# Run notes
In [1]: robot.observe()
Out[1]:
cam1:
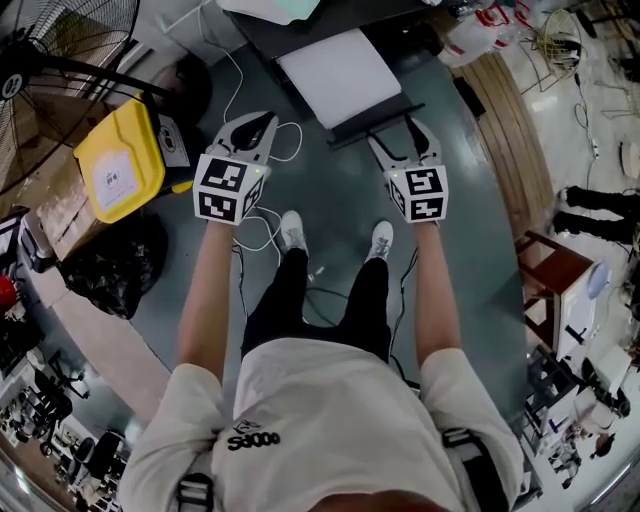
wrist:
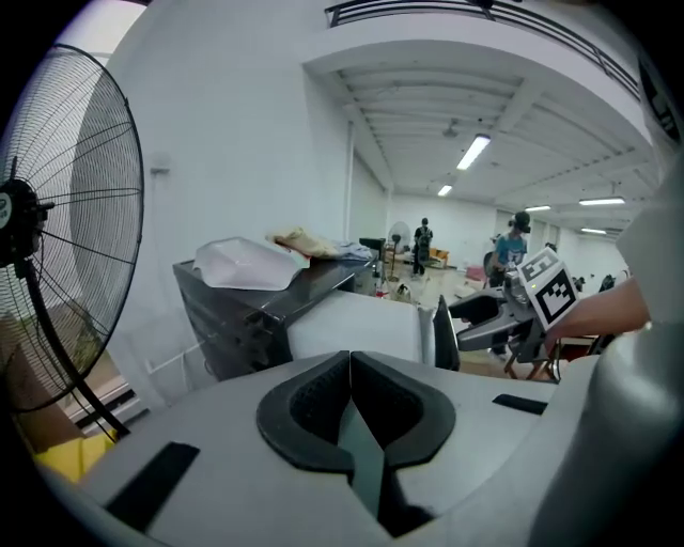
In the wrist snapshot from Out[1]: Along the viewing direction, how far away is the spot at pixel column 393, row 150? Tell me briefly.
Looks like 2.87 metres.
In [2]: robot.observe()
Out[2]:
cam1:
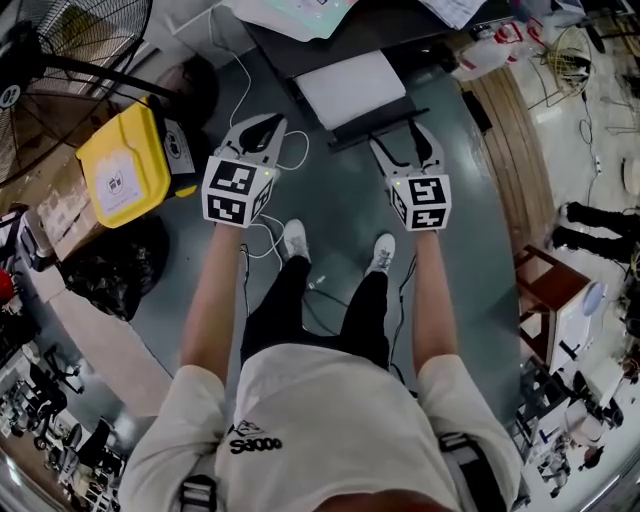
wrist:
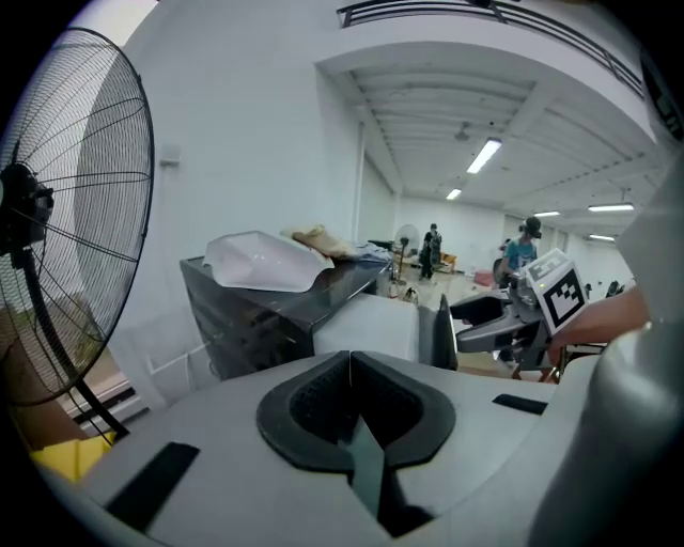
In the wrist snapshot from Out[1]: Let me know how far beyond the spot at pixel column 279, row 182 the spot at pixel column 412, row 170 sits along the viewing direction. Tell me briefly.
About 2.66 metres further away.
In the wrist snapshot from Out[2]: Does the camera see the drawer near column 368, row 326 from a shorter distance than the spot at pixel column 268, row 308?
No.
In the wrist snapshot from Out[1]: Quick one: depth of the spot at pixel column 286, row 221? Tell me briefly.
Maybe 1.19 metres.
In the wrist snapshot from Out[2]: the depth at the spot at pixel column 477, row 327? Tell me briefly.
It's 0.17 metres away.
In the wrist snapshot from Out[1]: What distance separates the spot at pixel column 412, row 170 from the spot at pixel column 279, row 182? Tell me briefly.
Somewhere around 4.02 metres.
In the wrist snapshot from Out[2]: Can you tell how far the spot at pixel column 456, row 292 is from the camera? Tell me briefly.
About 3.29 metres from the camera.
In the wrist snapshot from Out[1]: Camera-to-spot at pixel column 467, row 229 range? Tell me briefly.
Somewhere near 4.56 metres.
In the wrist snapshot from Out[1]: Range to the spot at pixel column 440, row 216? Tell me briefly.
I'd say 4.83 metres.
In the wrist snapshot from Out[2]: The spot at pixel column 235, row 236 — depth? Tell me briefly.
It's about 0.21 metres away.
